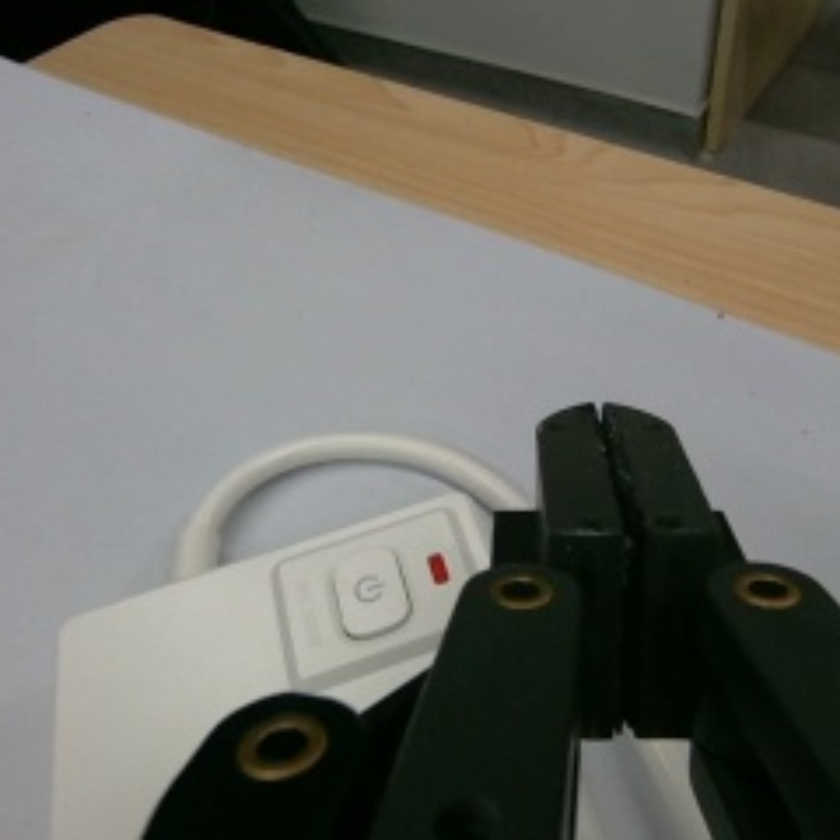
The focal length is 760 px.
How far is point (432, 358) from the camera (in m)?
0.22
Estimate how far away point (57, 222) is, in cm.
27.3
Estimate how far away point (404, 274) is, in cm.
24.6
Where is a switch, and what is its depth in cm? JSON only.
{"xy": [369, 572], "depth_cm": 14.8}
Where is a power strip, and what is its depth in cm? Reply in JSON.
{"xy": [316, 621], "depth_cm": 14.3}
